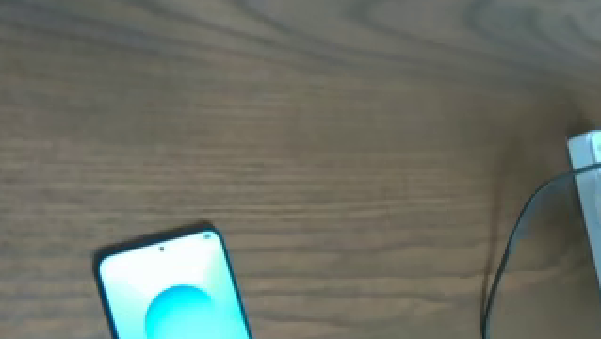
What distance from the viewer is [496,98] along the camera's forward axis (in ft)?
1.848

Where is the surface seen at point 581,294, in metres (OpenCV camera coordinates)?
(0.271, 0.121, 0.554)

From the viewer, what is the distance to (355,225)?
1.469ft

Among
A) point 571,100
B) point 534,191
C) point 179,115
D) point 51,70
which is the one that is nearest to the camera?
point 51,70

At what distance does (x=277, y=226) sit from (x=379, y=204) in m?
0.089

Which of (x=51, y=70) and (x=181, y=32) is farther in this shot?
(x=181, y=32)

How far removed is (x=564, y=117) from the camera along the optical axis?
0.610 metres

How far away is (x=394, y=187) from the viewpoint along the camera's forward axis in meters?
0.475

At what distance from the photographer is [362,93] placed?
18.98 inches

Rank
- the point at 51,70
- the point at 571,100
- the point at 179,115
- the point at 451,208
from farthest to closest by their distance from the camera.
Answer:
the point at 571,100
the point at 451,208
the point at 179,115
the point at 51,70

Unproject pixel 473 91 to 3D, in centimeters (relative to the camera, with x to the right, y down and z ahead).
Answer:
(15.9, -7.2, 54.8)

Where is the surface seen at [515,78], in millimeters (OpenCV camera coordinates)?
(211, -90, 584)

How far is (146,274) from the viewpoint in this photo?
360mm

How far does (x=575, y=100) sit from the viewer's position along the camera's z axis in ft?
2.060

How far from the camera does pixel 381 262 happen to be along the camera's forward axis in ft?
1.479

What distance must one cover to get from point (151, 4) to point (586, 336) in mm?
469

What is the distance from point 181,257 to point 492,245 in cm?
27.5

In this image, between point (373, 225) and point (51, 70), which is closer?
point (51, 70)

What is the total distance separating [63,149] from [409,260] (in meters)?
0.251

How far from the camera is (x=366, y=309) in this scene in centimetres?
43.4

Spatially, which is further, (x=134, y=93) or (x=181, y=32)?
(x=181, y=32)

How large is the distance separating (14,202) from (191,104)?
0.390 ft

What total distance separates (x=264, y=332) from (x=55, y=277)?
0.414 ft
